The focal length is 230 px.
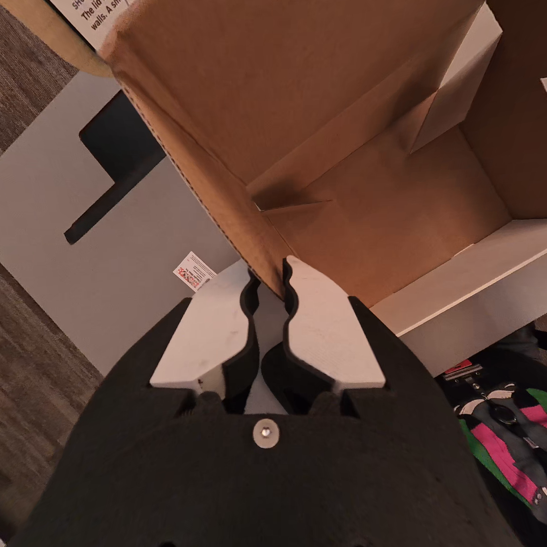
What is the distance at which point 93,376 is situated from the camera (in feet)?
4.274

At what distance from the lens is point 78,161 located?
1.255 ft

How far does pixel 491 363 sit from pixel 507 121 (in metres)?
0.434

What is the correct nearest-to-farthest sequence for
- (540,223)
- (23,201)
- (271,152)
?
(271,152)
(540,223)
(23,201)

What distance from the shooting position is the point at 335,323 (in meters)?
0.082

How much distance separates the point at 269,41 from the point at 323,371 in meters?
0.134

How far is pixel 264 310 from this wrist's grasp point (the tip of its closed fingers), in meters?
0.272

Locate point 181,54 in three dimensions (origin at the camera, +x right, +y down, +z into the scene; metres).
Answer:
(-0.034, -0.082, 0.086)

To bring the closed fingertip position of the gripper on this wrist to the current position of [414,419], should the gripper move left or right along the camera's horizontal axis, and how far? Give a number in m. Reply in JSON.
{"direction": "right", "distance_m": 0.035}

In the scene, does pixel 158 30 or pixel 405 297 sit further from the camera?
pixel 405 297

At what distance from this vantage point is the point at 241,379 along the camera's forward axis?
72 mm

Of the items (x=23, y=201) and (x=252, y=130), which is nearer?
(x=252, y=130)

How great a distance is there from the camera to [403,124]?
340mm

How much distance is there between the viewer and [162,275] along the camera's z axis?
0.406m

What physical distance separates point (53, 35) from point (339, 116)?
258mm

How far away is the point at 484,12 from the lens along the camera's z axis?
237 millimetres

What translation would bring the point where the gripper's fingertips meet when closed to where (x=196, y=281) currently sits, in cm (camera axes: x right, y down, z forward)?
(-13.5, 2.3, 26.0)

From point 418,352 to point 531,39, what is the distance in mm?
400

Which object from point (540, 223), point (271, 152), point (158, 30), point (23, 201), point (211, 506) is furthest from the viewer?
point (23, 201)

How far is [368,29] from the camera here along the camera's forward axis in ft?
0.431

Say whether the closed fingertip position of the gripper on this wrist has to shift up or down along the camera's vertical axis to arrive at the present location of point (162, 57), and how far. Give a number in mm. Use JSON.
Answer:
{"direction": "up", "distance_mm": 69}

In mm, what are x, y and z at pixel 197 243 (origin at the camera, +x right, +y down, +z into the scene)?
(-131, -52, 393)

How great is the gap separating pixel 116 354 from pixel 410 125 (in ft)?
2.073

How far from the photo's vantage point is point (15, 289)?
124.8 centimetres

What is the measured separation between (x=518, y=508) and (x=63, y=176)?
855mm

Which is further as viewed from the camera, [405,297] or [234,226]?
[405,297]

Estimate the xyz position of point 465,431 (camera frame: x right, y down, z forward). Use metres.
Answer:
(0.331, 0.273, 0.396)
